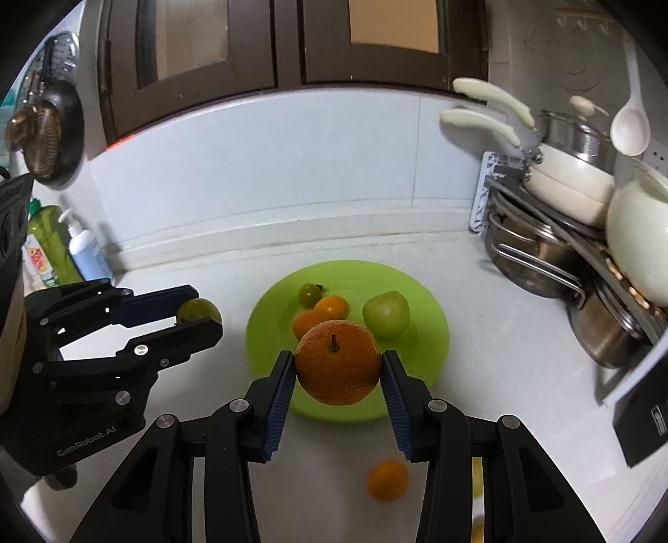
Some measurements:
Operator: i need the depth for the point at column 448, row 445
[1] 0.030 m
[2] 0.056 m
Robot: [2] 0.056 m
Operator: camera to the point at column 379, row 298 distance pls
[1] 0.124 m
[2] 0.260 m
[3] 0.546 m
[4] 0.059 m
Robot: [2] 0.260 m
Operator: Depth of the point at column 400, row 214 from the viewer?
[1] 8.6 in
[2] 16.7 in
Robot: [2] 16.7 in
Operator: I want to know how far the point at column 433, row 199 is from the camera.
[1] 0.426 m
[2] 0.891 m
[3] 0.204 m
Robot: [1] 0.426 m
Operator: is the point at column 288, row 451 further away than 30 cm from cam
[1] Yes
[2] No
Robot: [2] No
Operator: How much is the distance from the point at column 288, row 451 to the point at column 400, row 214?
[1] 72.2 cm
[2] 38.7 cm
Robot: [2] 38.7 cm
